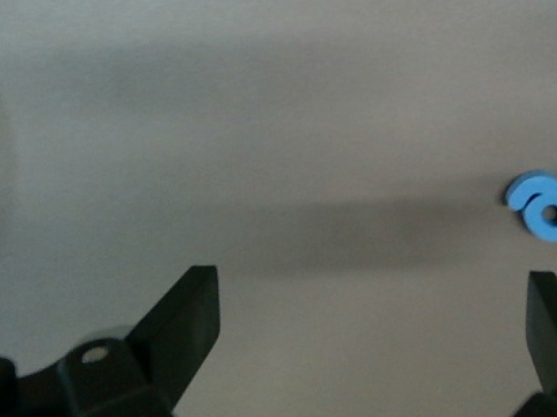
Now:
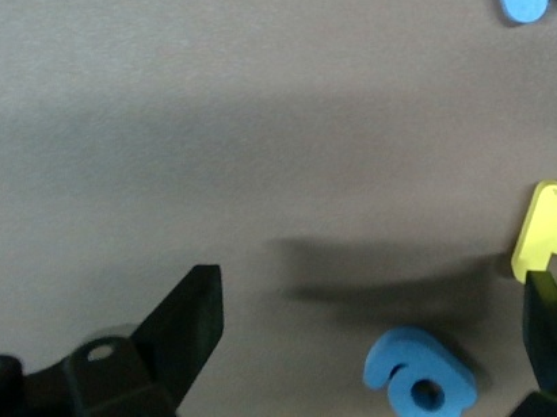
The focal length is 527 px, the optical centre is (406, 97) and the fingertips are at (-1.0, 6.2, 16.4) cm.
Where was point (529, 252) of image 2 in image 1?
out of view
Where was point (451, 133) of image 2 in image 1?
out of view
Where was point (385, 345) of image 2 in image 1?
[525, 179]
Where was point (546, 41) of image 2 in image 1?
out of view
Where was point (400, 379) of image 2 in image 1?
[535, 204]
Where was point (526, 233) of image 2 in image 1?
out of view
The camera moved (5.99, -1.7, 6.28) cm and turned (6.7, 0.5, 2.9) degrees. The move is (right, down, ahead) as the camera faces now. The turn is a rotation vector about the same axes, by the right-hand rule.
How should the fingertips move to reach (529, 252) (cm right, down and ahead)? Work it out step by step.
In image 1: out of view, so can't triangulate
Depth ≈ 15.7 cm
Right of the camera = (x - centre x) * depth / focal length = (529 - 406) * 15.7 / 527 = 3.7 cm
Down from the camera = (y - centre y) * depth / focal length = (252 - 97) * 15.7 / 527 = 4.6 cm
Offset = (right, down, depth) - fingertips = (3.7, 4.6, 15.7) - (-1.0, 6.2, 16.4) = (4.7, -1.6, -0.7) cm
Between the fingers? maybe
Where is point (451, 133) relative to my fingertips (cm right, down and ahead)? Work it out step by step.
In image 1: out of view, so can't triangulate
Depth ≈ 16.3 cm
Right of the camera = (x - centre x) * depth / focal length = (451 - 406) * 16.3 / 527 = 1.4 cm
Down from the camera = (y - centre y) * depth / focal length = (133 - 97) * 16.3 / 527 = 1.1 cm
Offset = (right, down, depth) - fingertips = (1.4, 1.1, 16.3) - (-1.0, 6.2, 16.4) = (2.4, -5.1, -0.1) cm
Between the fingers? no
